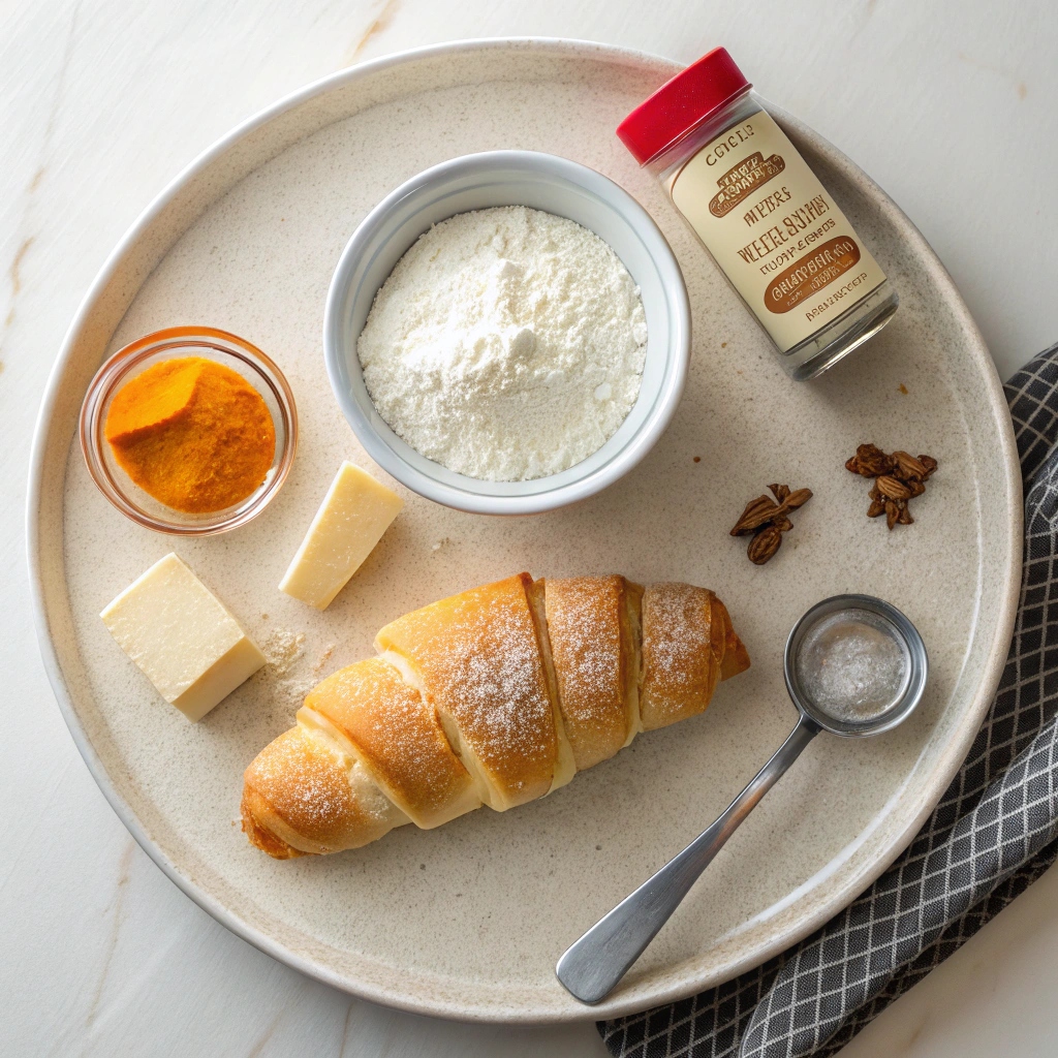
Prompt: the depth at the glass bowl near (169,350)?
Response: Close to 0.378m.

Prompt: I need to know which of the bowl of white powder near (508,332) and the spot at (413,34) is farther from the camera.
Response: Farther: the spot at (413,34)

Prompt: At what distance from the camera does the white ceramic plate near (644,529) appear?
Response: About 0.380m from the camera.

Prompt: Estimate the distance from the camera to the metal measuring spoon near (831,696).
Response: Looks like 0.367m.

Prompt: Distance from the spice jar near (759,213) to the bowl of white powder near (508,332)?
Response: approx 0.081m

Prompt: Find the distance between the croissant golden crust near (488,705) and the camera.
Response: 0.344m from the camera.

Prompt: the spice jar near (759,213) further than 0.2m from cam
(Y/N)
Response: Y

